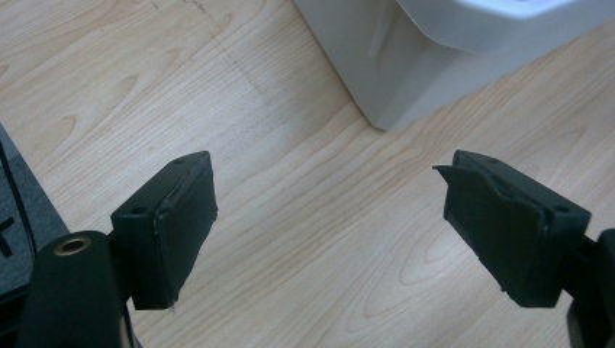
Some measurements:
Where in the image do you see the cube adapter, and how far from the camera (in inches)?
This photo doesn't show any cube adapter.
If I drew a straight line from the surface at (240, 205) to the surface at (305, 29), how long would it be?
5.5 inches.
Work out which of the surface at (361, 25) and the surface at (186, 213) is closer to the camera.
The surface at (186, 213).
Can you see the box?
Yes.
